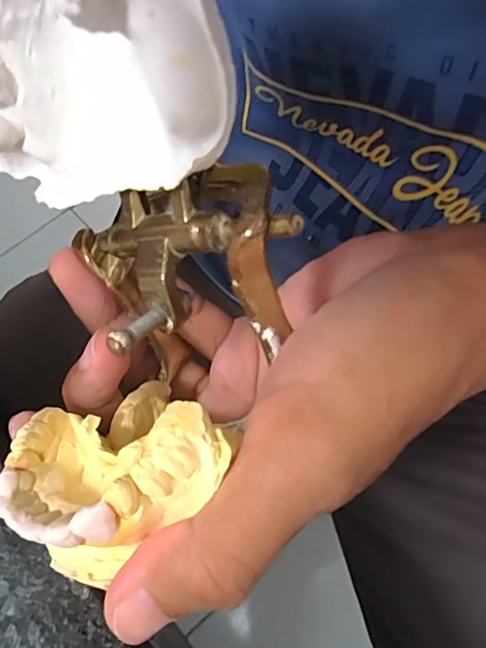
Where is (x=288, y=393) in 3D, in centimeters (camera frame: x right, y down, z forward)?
(0.9, 1.5, 11.0)

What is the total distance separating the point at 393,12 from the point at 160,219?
0.129 m

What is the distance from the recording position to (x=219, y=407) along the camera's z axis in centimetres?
16.9

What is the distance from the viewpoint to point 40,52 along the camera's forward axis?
11.7cm

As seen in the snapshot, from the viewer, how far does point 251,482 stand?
103 mm

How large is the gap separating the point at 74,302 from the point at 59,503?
0.201 ft

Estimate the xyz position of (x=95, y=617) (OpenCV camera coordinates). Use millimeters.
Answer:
(-38, 75, 122)

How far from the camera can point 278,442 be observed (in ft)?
0.342

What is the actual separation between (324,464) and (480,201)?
174mm

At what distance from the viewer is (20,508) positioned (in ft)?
0.353

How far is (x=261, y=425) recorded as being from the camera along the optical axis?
0.357ft

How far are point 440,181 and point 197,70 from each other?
7.53 inches

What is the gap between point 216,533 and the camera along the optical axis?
100 mm

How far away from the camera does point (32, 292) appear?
0.198m

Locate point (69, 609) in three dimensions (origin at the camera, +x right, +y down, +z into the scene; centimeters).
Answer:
(-4.5, 7.4, 12.3)

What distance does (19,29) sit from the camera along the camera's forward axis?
0.112m

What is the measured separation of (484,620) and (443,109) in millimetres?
253
